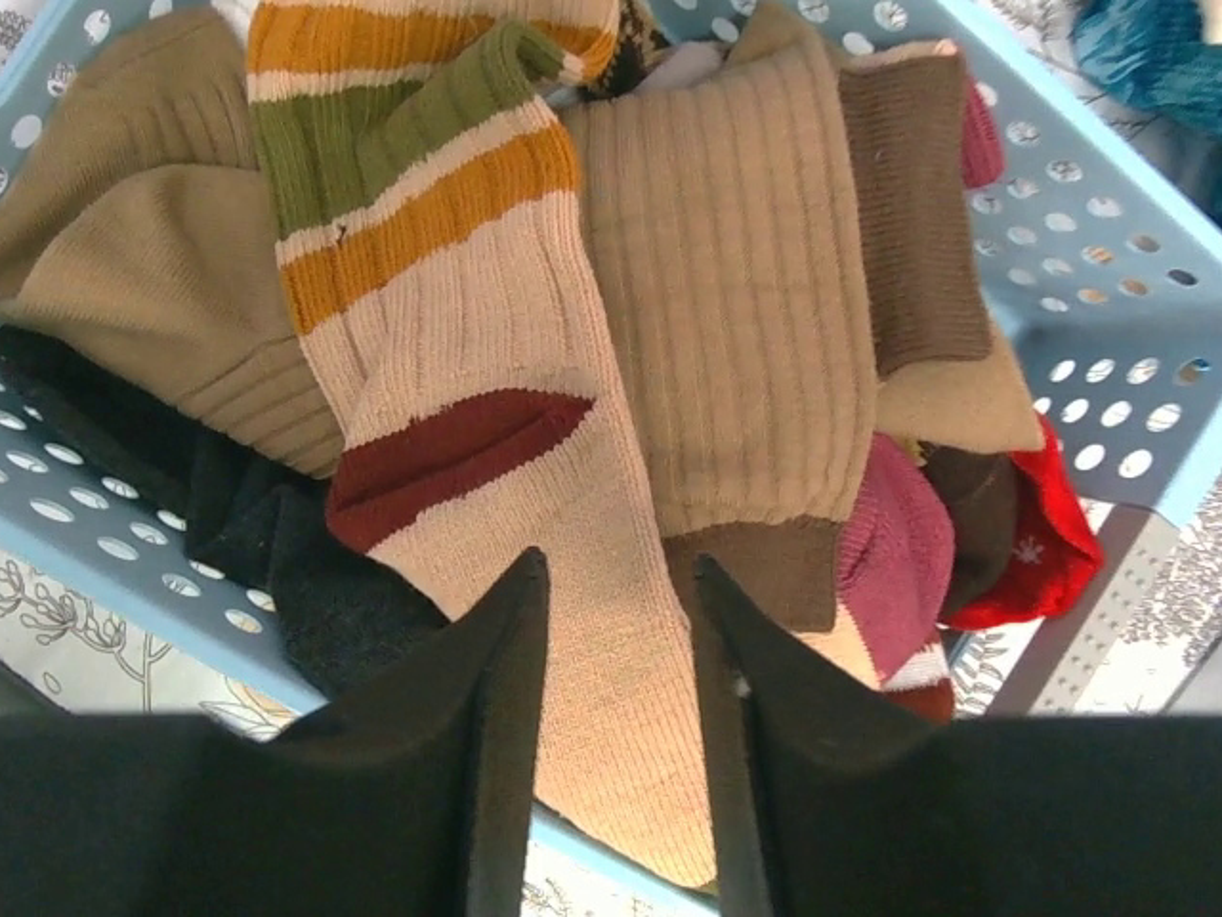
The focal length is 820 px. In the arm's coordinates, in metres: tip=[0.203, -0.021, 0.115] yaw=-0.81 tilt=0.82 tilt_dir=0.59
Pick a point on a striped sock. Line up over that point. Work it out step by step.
Striped sock: at (453, 287)
Spot straight below the gripper: (612, 559)
Error right in the image ≈ -0.030 m
Error up in the image ≈ 0.055 m
Image right, in the arm's axes = (cos(yaw), sin(yaw)) = (cos(-0.81), sin(-0.81)) = (0.689, -0.724)
Image up, in the arm's axes = (-sin(yaw), cos(yaw)) = (0.724, 0.689)
Move = error right × image right + error up × image up = -0.030 × (0.689, -0.724) + 0.055 × (0.724, 0.689) = (0.019, 0.060) m
New position = tip + move = (0.203, -0.021) + (0.019, 0.060) = (0.222, 0.039) m
Length of the move = √(0.019² + 0.060²) = 0.063 m
Lined up before moving (within 0.02 m)? 0.063 ≥ 0.02, so no
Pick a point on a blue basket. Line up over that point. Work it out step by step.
Blue basket: at (1158, 287)
Spot straight below the gripper: (612, 559)
Error right in the image ≈ 0.155 m
Error up in the image ≈ 0.063 m
Image right, in the arm's axes = (cos(yaw), sin(yaw)) = (cos(-0.81), sin(-0.81)) = (0.689, -0.724)
Image up, in the arm's axes = (-sin(yaw), cos(yaw)) = (0.724, 0.689)
Move = error right × image right + error up × image up = 0.155 × (0.689, -0.724) + 0.063 × (0.724, 0.689) = (0.152, -0.069) m
New position = tip + move = (0.203, -0.021) + (0.152, -0.069) = (0.355, -0.090) m
Length of the move = √(0.152² + (-0.069)²) = 0.167 m
Lined up before moving (within 0.02 m)? 0.167 ≥ 0.02, so no
